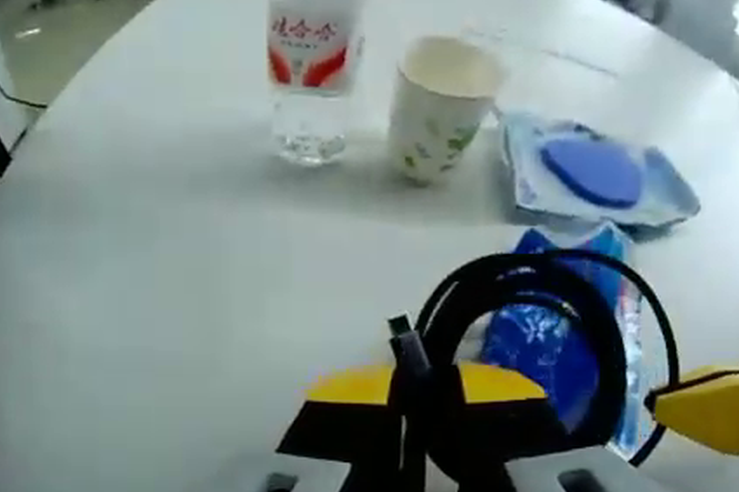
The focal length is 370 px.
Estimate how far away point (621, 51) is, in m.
0.592
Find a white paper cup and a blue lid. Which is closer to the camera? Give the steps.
White paper cup: pixel (449, 80), depth ≈ 23.1 cm
Blue lid: pixel (599, 171), depth ≈ 29.2 cm
Comparison: 23.1 < 29.2
Closer to the camera: white paper cup
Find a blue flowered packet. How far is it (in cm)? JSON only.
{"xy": [529, 341], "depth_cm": 18.1}
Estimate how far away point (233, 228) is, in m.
0.200
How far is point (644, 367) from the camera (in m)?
0.197
